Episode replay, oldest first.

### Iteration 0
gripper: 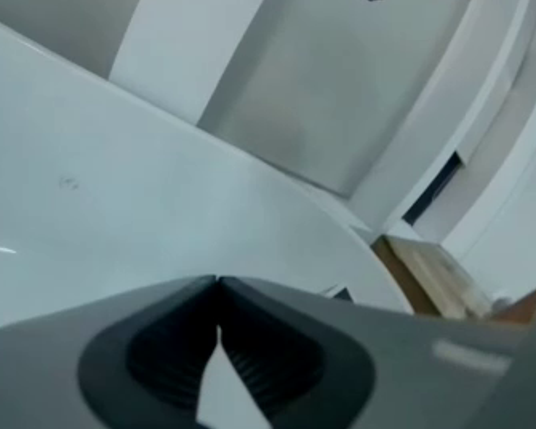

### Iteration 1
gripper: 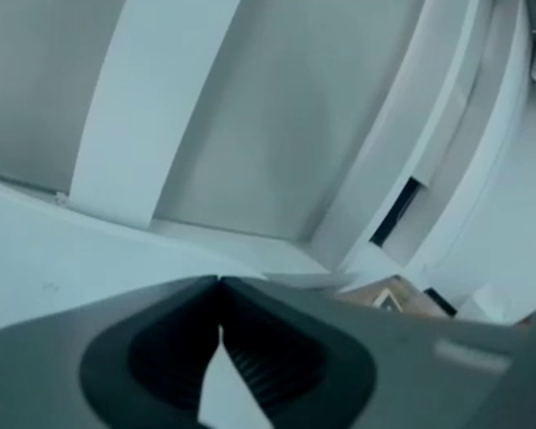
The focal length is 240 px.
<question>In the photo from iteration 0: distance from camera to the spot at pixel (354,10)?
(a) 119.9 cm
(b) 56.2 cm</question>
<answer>(b)</answer>
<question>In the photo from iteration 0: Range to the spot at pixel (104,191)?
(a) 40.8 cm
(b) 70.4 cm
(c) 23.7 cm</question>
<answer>(a)</answer>
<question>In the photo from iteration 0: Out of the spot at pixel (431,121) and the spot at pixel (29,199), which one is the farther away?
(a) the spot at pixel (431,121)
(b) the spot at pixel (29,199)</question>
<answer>(a)</answer>
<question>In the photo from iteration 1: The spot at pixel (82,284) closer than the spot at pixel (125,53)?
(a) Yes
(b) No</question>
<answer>(b)</answer>
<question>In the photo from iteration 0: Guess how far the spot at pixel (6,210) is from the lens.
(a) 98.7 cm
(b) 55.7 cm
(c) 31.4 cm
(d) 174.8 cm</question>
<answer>(c)</answer>
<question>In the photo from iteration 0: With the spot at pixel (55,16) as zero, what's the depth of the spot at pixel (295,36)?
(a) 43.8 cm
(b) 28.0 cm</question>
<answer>(b)</answer>
